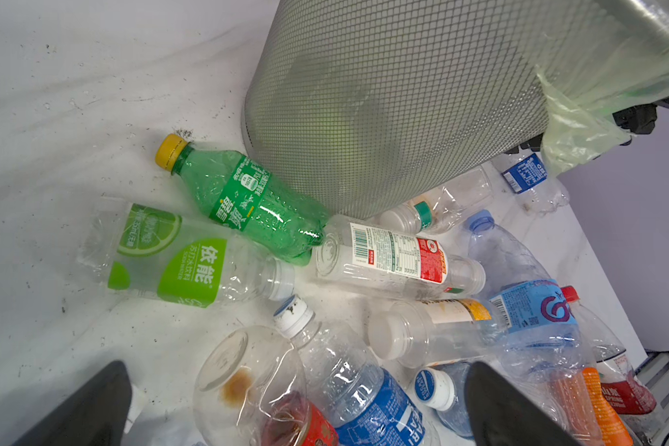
Is the blue Pocari Sweat bottle at (386, 435) right or left of the gripper's fingertips from this viewpoint? -> Right.
right or left: gripper position relative to the yellow cap at (173, 144) in the photo? -> Right.
Down or up in the picture: which way must the yellow cap at (173, 144) go to end up at the blue Pocari Sweat bottle at (386, 435)? -> Down.
Does forward motion of 0.2m put the gripper's fingertips on the near side of the point level with the blue Pocari Sweat bottle at (386, 435)? -> No.
